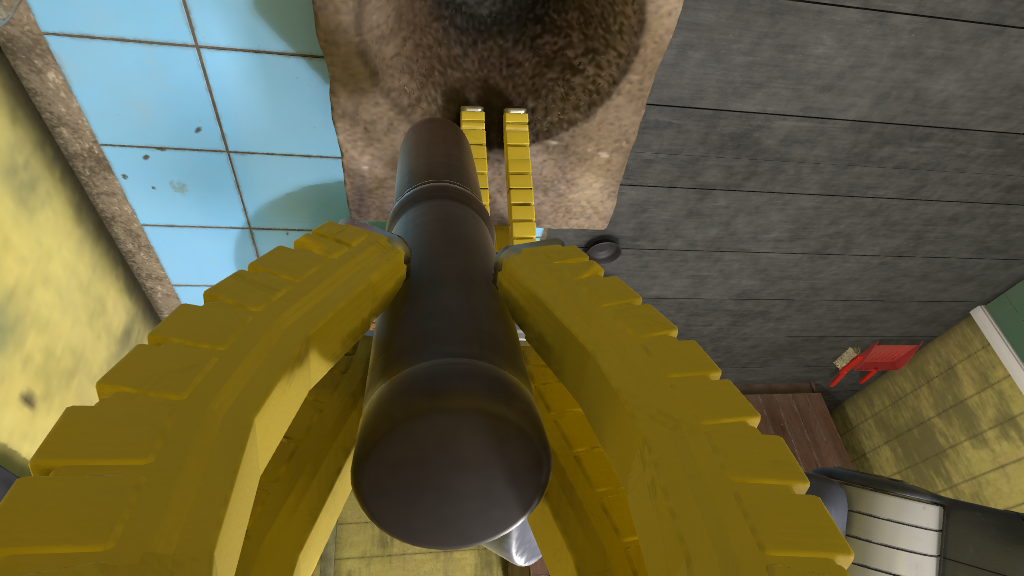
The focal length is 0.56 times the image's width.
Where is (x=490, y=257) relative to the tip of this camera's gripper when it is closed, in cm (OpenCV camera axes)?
(1.1, -1.5, 1.0)

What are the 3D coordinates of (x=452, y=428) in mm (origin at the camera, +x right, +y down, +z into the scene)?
(-9, 22, 91)

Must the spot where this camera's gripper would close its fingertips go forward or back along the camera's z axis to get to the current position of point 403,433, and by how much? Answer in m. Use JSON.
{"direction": "back", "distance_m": 0.055}

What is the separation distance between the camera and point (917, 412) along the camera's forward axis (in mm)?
2798

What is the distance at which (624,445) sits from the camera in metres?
0.10

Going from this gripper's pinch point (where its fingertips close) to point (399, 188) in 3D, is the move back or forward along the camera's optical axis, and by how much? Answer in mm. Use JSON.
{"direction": "forward", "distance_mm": 76}

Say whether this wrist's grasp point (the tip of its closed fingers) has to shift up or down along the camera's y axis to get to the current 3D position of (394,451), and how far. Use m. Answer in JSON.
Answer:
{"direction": "down", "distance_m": 0.018}

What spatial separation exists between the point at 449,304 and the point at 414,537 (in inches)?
1.71

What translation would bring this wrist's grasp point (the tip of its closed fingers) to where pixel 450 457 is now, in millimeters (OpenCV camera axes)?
(7, 20, -52)

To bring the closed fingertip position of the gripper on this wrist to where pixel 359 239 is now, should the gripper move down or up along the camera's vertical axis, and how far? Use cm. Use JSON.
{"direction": "up", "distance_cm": 1.8}

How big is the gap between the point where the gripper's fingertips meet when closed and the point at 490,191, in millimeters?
320

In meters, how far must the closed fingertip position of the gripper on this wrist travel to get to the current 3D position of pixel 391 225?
0.06

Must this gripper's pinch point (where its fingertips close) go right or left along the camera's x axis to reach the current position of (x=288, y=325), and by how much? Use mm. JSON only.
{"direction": "left", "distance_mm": 21}

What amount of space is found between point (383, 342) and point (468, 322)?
0.058 feet

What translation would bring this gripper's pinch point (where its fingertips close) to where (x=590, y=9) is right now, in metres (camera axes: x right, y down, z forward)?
(0.067, -0.187, 0.232)

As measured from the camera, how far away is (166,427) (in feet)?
0.24

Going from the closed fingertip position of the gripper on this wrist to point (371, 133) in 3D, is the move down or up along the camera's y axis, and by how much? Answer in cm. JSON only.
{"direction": "up", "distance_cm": 11.2}

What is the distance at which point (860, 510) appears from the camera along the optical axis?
1.524 ft

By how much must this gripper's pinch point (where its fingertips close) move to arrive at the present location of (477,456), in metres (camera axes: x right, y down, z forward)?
(0.011, 0.020, -0.051)

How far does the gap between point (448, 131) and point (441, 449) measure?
0.22 m
